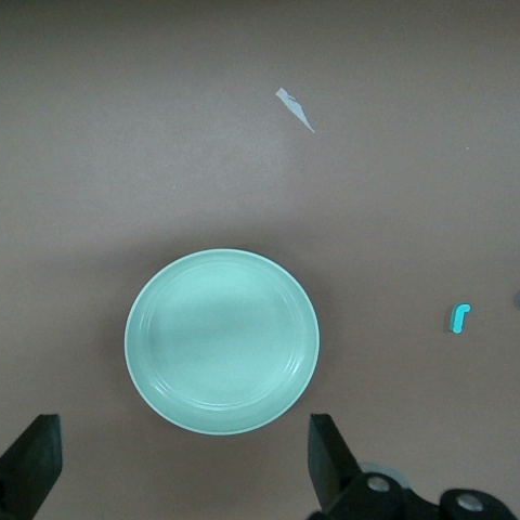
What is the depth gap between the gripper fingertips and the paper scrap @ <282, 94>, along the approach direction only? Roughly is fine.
Around 11 in forward.
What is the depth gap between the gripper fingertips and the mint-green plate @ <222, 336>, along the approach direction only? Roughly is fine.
Around 11 in forward.
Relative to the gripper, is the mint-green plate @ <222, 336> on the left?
no
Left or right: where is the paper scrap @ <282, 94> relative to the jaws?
Right, judging by the image.
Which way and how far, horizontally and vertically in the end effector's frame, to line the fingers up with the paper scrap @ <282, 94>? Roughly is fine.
Move 3 in right and 8 in up.
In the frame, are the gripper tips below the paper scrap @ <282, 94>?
Yes.
